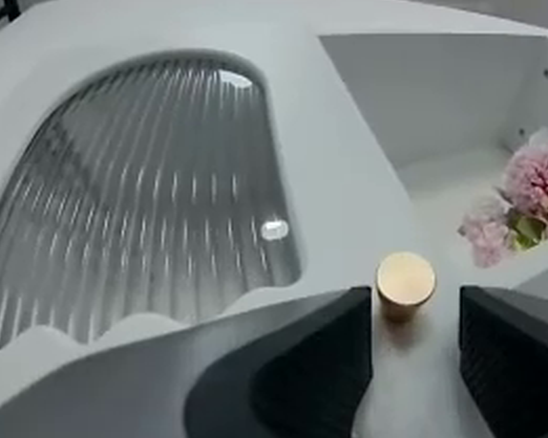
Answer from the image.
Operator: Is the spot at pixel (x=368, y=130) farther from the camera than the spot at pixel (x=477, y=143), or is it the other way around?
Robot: The spot at pixel (x=477, y=143).
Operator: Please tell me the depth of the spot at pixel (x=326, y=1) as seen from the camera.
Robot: 1134 mm.
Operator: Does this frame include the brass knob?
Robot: Yes.
